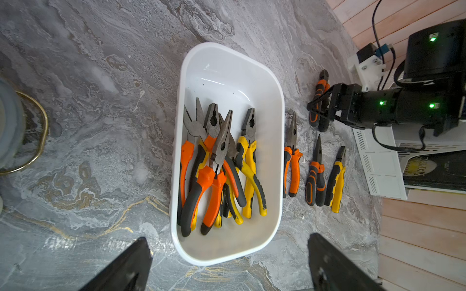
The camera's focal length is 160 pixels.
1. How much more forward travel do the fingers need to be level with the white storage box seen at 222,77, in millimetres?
216 millimetres.
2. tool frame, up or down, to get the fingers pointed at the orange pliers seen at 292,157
Down.
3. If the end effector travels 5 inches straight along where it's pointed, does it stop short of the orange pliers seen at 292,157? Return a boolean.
True
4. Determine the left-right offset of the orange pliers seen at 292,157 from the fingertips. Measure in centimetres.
Right: 12.8 centimetres.
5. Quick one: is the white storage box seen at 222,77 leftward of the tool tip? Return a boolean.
True
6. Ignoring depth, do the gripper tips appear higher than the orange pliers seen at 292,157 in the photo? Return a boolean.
False.
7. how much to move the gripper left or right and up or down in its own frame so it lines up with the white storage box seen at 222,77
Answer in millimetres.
Left: 10 millimetres / up: 66 millimetres.
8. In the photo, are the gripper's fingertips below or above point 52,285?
Above.
